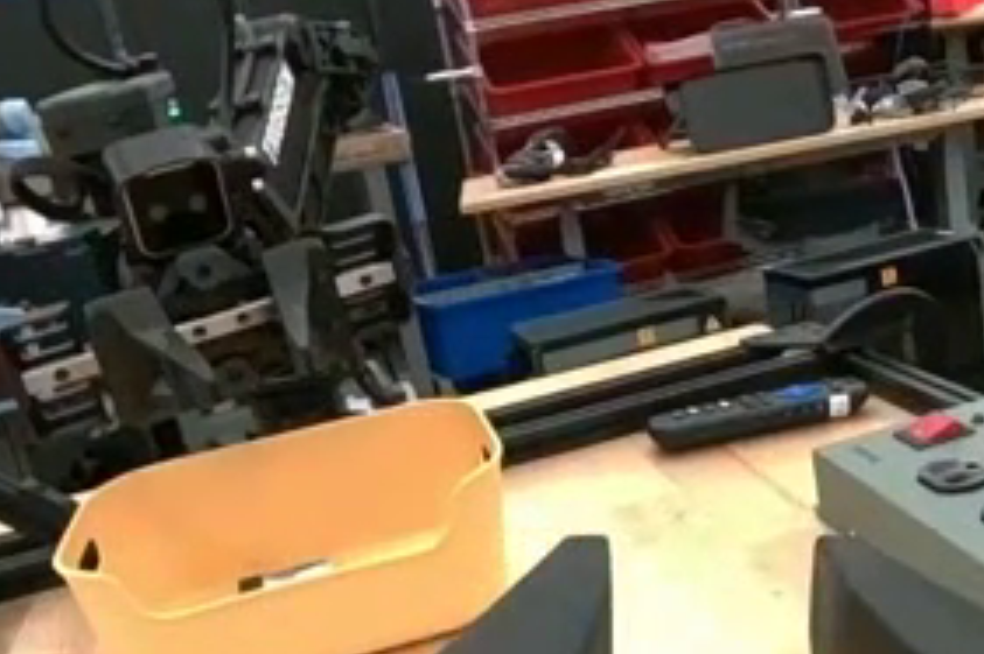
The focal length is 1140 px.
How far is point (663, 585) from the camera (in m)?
0.540
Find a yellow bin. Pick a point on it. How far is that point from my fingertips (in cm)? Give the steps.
Where the fingertips would meet: at (717, 572), depth ≈ 10.9 cm
Yellow bin: at (327, 512), depth ≈ 61.2 cm
Ahead = object depth - fingertip depth = 61.2 - 10.9 = 50.3 cm
Right of the fingertips ≈ -16.2 cm
Down from the fingertips ≈ 5.3 cm
Distance = √(ahead² + right² + down²) = √(50.3² + (-16.2)² + 5.3²) = 53.1 cm
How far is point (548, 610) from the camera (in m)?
0.086
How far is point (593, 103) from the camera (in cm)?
326.2
